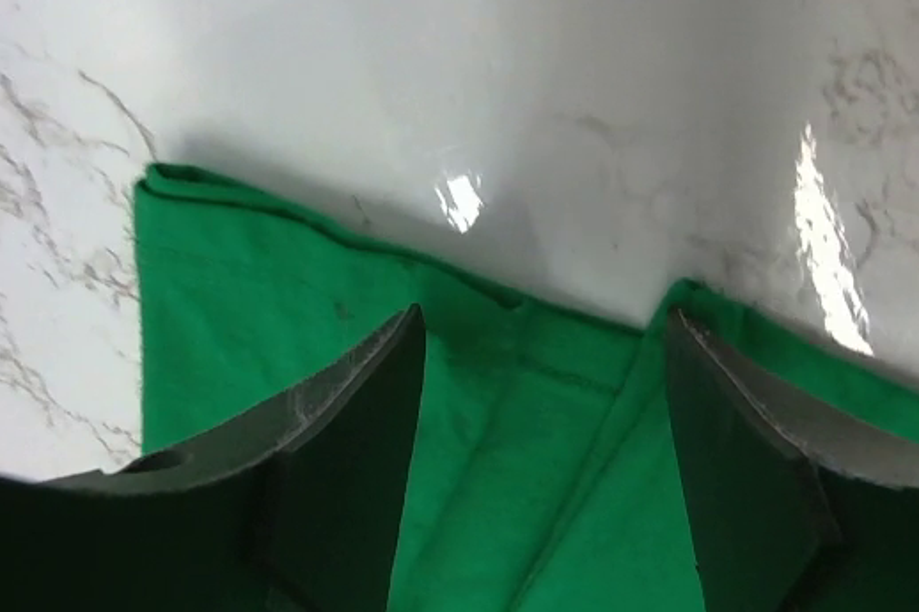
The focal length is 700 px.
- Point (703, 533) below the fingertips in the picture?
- yes
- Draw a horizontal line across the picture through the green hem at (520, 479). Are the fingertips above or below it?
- above
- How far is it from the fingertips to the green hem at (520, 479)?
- 5.1 centimetres
